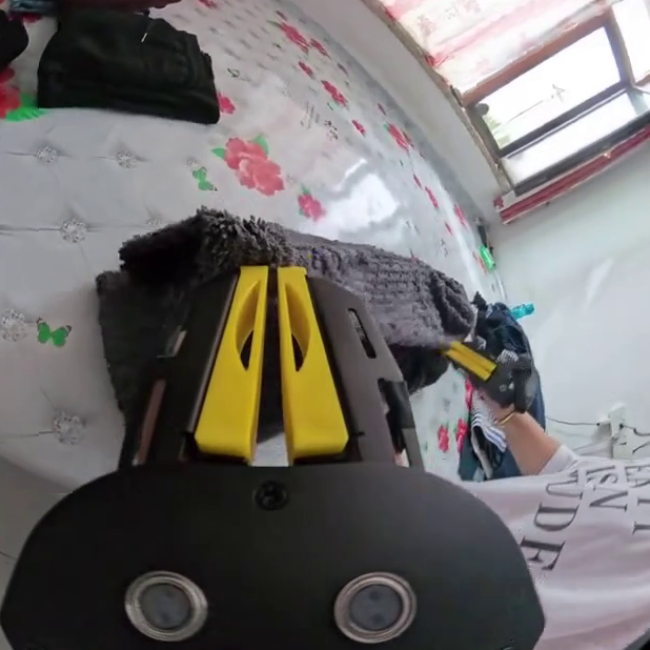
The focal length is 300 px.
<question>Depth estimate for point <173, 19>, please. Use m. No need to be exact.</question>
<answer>0.4</answer>
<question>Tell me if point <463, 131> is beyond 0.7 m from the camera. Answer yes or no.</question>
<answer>Yes.</answer>
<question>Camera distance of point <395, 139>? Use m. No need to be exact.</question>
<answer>1.4</answer>
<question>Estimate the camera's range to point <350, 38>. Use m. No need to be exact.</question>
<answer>1.2</answer>
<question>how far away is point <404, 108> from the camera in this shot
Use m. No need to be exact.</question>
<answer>1.6</answer>
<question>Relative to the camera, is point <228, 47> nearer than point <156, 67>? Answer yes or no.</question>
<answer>No.</answer>
